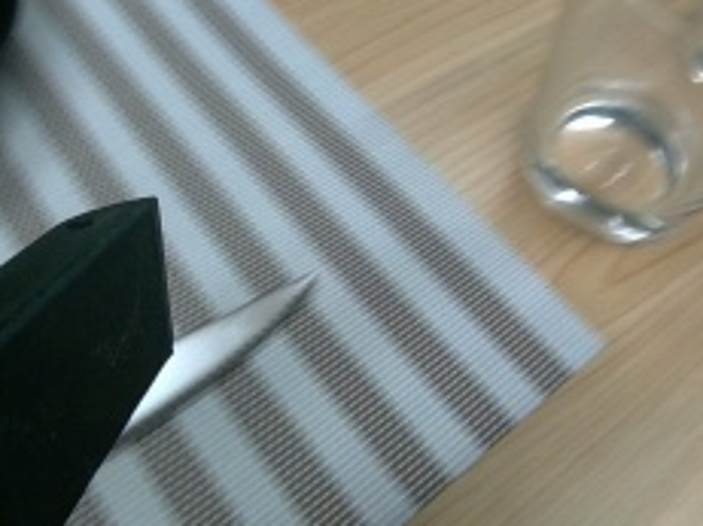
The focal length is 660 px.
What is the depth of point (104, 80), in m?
0.226
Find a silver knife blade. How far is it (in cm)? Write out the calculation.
Position in the image: (223, 345)
Endpoints: (196, 332), (227, 373)
Size in the image = sqrt((227 - 196)^2 + (373 - 332)^2) = 51 px
True size ≈ 1.4 cm
Depth = focal length * true size / size in the image = 660 * 1.4 / 51 = 18.1 cm
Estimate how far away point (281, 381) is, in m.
0.173
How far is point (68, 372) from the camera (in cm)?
7.0
